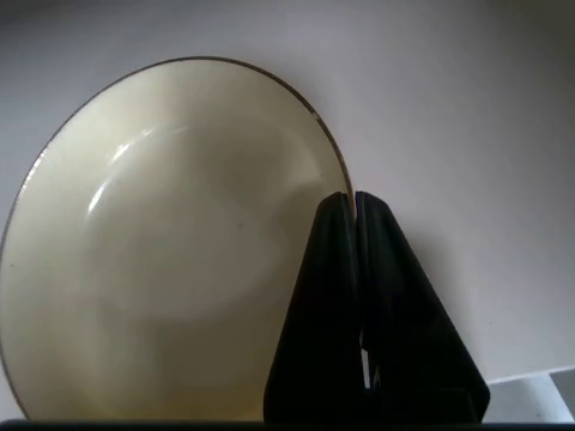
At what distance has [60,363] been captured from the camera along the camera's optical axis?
167 mm

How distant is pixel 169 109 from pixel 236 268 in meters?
0.076

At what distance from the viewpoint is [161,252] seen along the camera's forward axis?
0.181m

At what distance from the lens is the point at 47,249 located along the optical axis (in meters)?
0.179

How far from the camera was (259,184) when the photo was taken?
0.556 ft

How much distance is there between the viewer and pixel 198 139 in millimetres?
179

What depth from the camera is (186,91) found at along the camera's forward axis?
0.170 m

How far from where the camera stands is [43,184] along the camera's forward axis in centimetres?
17.8

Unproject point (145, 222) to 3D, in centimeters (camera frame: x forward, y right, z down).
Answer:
(18.5, -6.5, 0.3)

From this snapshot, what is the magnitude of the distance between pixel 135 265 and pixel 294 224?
0.076 meters

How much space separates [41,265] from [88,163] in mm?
48

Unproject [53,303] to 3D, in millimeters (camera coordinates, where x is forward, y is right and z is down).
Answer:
(175, -100, 38)

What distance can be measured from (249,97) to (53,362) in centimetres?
13.4

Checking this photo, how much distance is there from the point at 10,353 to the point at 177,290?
66 millimetres

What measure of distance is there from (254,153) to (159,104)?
0.158ft

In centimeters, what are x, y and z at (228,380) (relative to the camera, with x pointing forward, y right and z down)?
(15.7, -2.3, 6.5)

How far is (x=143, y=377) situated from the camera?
166mm

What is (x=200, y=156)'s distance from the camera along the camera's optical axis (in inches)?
7.09
